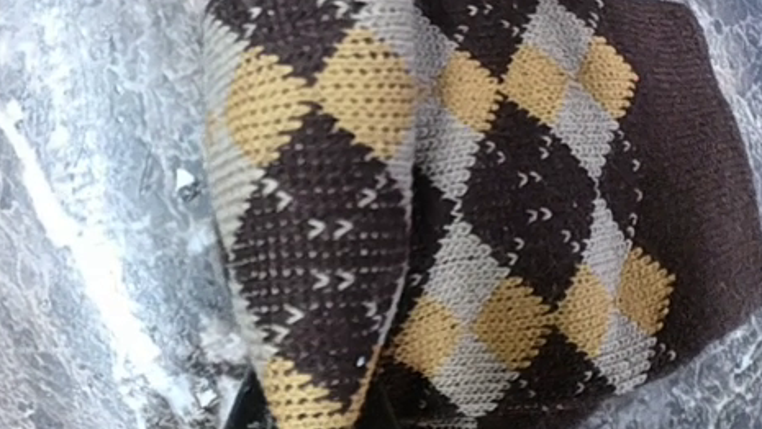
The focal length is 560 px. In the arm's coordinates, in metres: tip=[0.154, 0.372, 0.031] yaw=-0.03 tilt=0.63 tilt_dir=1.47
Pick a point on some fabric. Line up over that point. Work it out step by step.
Fabric: at (480, 185)
Spot straight below the gripper: (310, 388)
Gap right in the image ≈ 0.027 m
Gap up in the image ≈ 0.031 m
Image right, in the arm's axes = (cos(yaw), sin(yaw)) = (cos(-0.03), sin(-0.03)) = (1.000, -0.030)
Image up, in the arm's axes = (-sin(yaw), cos(yaw)) = (0.030, 1.000)
Move = gap right × image right + gap up × image up = 0.027 × (1.000, -0.030) + 0.031 × (0.030, 1.000) = (0.028, 0.030) m
New position = tip + move = (0.154, 0.372) + (0.028, 0.030) = (0.182, 0.402) m
Length of the move = √(0.028² + 0.030²) = 0.041 m
Lined up to begin with (within 0.02 m)? 0.041 ≥ 0.02, so no
